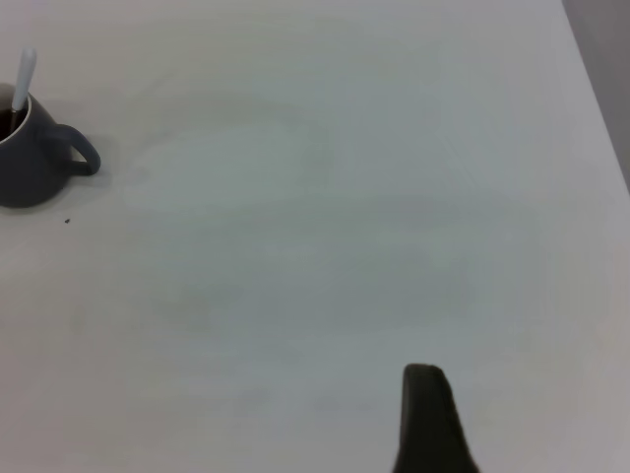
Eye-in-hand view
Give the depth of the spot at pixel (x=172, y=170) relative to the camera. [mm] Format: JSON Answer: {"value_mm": 579}
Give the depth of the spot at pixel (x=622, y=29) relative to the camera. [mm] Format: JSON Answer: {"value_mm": 682}
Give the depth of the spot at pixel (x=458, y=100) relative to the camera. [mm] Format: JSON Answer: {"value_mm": 615}
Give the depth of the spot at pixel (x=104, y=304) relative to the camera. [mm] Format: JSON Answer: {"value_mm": 512}
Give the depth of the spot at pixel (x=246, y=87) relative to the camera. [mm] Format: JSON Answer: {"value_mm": 631}
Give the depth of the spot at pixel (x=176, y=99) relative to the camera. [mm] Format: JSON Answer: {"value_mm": 624}
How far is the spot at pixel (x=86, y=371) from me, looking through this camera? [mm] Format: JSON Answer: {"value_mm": 483}
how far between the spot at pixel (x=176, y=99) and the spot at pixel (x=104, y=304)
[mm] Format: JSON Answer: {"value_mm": 234}
